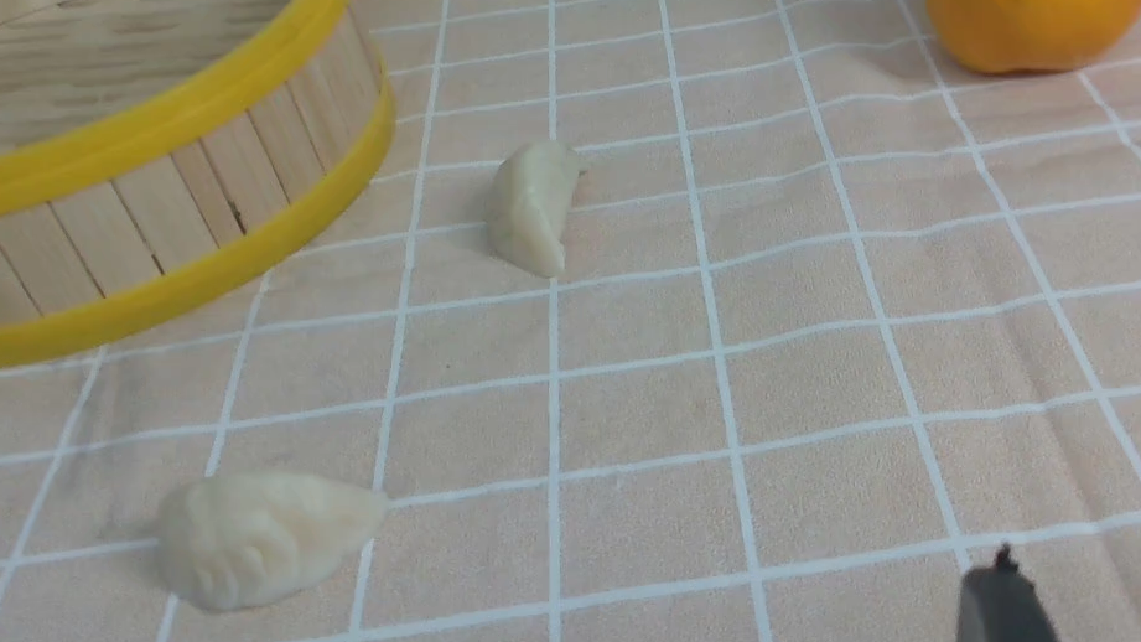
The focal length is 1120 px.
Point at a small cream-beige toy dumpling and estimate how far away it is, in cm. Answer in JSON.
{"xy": [257, 529], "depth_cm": 27.0}
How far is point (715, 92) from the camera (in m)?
0.427
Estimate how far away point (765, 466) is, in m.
0.289
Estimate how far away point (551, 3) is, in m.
0.500
